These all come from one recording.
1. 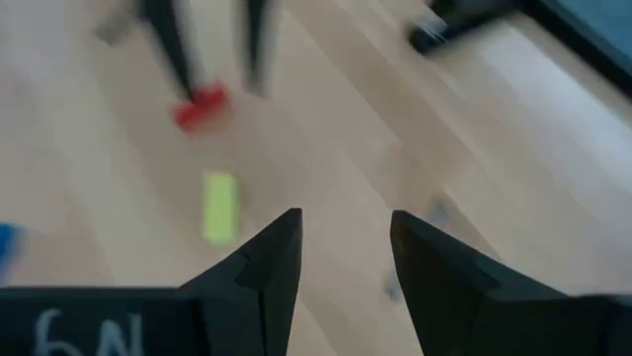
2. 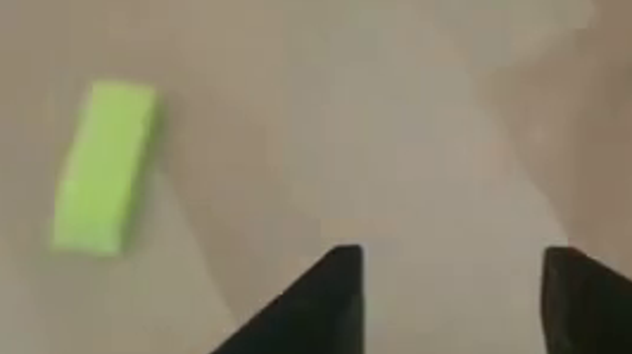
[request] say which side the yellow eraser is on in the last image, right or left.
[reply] left
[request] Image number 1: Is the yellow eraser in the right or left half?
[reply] left
